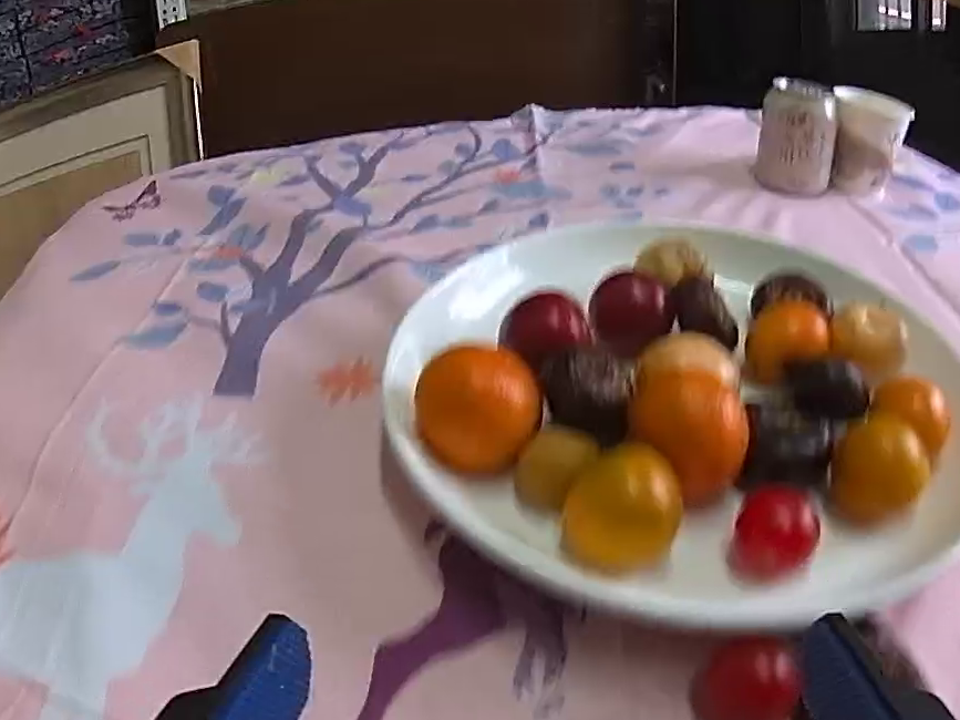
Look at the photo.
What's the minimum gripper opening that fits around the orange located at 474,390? ~45 millimeters.
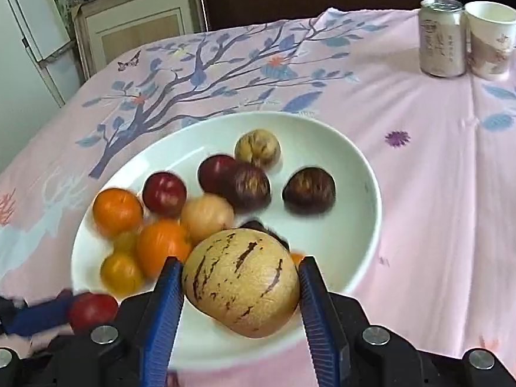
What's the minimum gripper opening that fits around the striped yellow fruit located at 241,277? ~38 millimeters.
